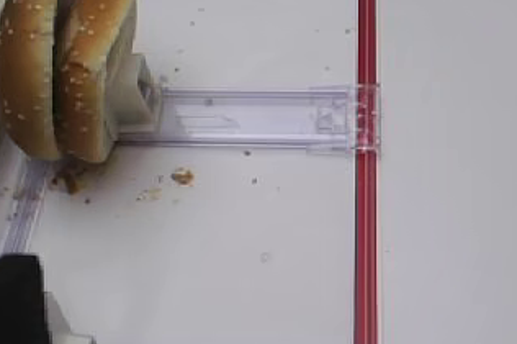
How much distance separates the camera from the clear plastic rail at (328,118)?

0.410 metres.

